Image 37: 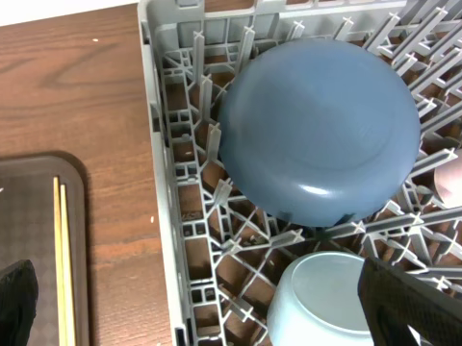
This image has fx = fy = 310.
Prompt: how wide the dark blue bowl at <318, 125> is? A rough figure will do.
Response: approx. 7 inches

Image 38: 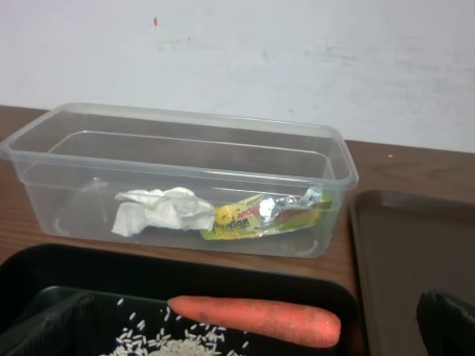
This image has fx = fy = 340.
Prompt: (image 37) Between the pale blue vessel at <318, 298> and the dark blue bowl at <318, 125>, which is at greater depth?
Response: the dark blue bowl

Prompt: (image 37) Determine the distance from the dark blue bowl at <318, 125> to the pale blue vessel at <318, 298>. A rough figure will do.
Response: approx. 6 inches

